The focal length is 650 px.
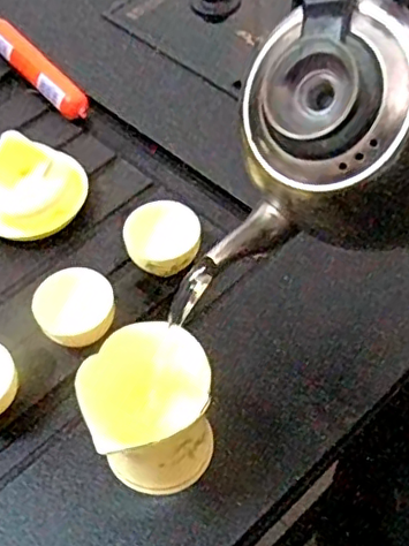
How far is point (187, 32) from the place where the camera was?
743 millimetres

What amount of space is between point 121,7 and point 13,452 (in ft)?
1.748

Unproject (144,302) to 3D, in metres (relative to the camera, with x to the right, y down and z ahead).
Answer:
(-0.050, 0.026, 0.540)

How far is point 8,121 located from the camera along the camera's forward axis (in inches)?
25.99

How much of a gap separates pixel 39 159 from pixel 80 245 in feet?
0.262

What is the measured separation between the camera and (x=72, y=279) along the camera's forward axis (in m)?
0.485

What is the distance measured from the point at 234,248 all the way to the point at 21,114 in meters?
0.394

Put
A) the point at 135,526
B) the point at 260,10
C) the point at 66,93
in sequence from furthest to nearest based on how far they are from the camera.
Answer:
the point at 260,10 → the point at 66,93 → the point at 135,526

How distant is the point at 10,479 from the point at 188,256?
213 mm

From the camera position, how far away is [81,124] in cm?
66.3

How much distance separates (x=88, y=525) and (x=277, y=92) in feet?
0.963

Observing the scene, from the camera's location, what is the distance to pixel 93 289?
1.583 ft

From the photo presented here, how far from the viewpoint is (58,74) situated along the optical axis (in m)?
0.667

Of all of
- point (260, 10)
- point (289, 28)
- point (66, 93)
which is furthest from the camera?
point (260, 10)

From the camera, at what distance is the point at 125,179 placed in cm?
61.0

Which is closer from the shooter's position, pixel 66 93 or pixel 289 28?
pixel 289 28

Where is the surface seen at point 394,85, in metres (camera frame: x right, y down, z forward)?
(0.084, -0.082, 0.311)

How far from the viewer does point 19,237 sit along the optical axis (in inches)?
22.07

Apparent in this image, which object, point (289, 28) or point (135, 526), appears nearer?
point (289, 28)

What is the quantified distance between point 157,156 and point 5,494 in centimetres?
34.7

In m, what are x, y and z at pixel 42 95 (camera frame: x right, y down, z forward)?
(-0.165, -0.175, 0.678)

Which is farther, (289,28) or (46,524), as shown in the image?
(46,524)

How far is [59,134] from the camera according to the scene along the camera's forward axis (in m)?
0.654
